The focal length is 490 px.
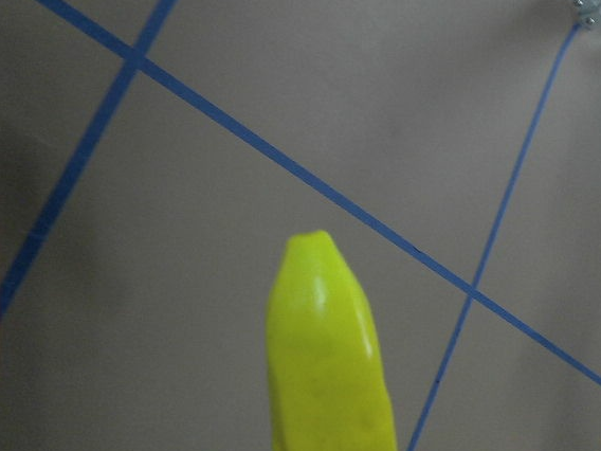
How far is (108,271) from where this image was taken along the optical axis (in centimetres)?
34.2

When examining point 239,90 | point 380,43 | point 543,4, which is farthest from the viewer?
point 543,4

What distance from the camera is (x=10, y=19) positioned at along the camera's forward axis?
0.988 ft

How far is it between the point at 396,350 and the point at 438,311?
6.6cm

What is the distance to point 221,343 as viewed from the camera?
39.1 cm

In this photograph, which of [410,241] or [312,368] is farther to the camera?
[410,241]

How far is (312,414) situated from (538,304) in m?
0.55

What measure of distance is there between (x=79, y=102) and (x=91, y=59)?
2.9cm

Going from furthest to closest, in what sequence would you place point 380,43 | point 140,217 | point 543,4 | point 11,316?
point 543,4 > point 380,43 > point 140,217 > point 11,316

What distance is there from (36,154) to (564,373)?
66.2 cm

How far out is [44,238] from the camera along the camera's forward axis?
320 mm

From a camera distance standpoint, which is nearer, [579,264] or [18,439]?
[18,439]

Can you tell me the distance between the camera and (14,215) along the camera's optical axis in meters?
0.31

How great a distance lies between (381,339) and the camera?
0.48 meters

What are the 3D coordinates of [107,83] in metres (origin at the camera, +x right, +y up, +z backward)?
(-0.130, 0.096, -0.333)

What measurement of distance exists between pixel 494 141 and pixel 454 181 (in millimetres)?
76

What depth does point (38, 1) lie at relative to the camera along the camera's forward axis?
1.012 feet

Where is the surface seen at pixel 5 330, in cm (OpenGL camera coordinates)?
(-18.7, -6.7, -31.1)

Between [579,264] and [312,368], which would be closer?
[312,368]

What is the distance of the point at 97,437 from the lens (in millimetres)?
346

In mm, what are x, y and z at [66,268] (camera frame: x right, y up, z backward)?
(-156, -29, -328)

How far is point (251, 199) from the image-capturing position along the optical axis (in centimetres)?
39.5

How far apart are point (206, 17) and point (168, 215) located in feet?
0.49
